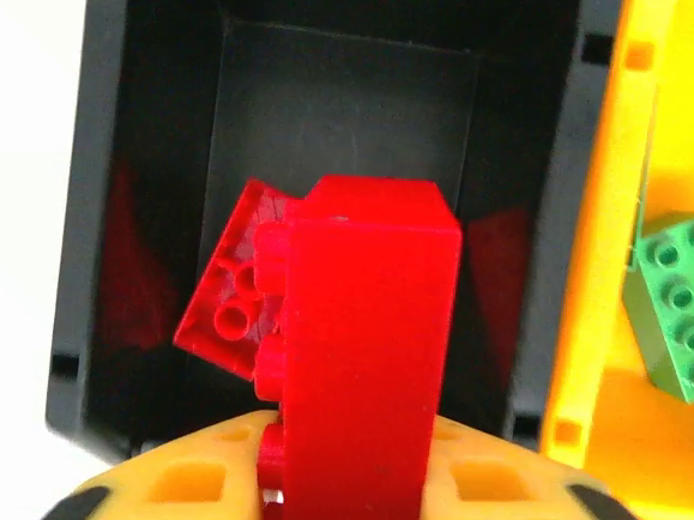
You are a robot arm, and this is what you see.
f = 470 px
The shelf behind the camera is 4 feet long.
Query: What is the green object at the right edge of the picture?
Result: A toy building brick
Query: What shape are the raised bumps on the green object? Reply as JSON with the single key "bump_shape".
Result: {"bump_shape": "round"}
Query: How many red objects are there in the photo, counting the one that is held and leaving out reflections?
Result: Two
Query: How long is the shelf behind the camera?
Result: The shelf behind the camera is 4 feet long.
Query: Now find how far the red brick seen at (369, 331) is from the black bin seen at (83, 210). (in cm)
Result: 8.4 centimeters.
